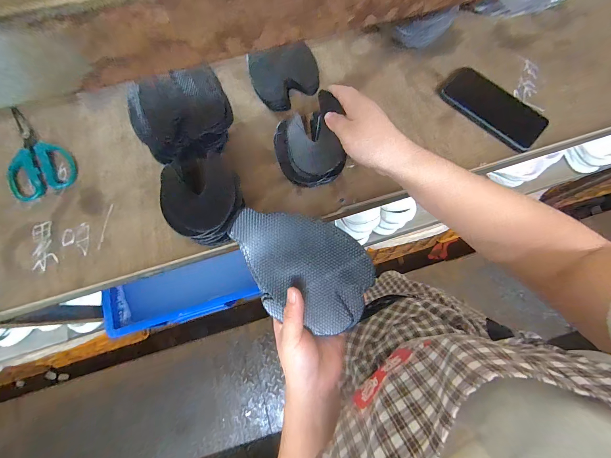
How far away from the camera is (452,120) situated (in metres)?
0.424

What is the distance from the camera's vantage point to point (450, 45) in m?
0.470

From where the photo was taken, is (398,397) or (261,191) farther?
(261,191)

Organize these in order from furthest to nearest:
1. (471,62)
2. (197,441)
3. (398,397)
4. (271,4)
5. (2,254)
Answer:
(197,441) > (471,62) > (2,254) > (398,397) > (271,4)

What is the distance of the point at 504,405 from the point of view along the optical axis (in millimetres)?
173

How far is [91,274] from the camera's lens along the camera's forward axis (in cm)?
35.7

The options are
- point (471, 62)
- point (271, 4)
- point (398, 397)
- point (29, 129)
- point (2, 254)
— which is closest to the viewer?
point (271, 4)

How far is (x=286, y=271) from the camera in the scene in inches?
11.58

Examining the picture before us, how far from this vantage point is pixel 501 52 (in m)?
0.474

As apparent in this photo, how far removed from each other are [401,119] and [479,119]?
0.377 ft

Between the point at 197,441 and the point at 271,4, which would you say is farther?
the point at 197,441

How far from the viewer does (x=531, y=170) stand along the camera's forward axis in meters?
0.805

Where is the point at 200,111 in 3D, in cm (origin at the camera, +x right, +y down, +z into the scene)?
(-13.9, -15.4, 35.8)

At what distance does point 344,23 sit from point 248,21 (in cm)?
4.0

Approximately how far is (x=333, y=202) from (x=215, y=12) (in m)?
0.300

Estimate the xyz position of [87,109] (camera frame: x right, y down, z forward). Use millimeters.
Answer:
(-337, -185, 421)

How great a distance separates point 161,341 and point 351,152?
5.616 feet

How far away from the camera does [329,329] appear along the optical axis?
291 mm

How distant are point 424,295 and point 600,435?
0.431 metres

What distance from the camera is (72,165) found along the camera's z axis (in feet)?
1.322

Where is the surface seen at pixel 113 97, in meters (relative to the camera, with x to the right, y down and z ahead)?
(-0.300, -0.206, 0.425)

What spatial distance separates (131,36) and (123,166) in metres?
0.372

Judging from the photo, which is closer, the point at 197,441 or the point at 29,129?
the point at 29,129
